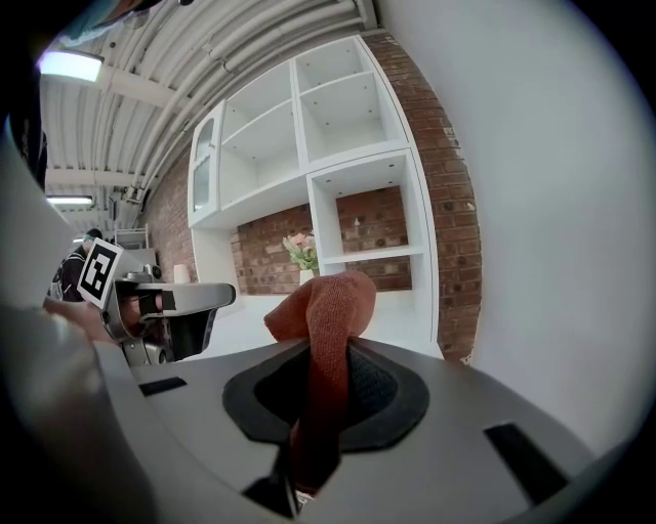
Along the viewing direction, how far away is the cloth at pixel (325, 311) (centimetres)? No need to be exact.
10
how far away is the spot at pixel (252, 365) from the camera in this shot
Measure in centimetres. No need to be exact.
6
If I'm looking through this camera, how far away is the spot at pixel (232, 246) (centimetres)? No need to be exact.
98
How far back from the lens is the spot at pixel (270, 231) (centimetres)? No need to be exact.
85
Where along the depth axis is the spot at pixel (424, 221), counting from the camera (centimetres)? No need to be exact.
32
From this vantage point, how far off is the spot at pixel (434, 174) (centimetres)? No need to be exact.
54
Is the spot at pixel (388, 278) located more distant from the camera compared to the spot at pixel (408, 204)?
Yes
